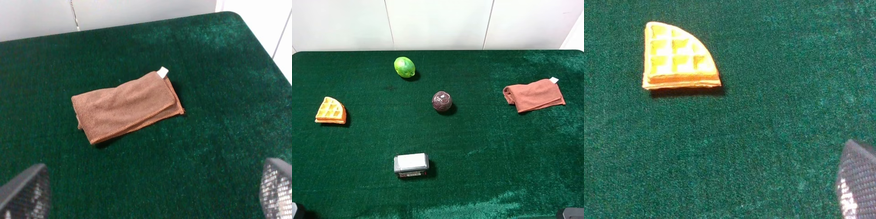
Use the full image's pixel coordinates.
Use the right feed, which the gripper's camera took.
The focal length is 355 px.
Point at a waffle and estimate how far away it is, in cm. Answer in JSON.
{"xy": [679, 57], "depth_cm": 39.6}
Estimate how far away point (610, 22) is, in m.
0.464
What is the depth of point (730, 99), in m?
0.405
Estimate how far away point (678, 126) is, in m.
0.388
